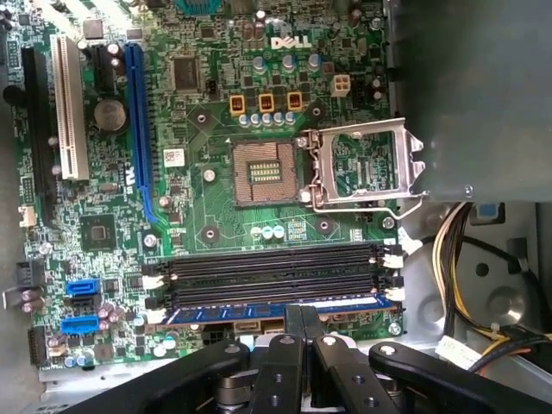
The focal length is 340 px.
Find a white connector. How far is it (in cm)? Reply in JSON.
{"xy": [65, 59], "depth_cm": 20.2}
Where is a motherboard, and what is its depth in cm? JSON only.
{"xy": [171, 116], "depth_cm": 21.9}
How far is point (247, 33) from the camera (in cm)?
21.6
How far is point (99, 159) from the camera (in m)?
0.218
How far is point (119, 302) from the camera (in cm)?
22.1
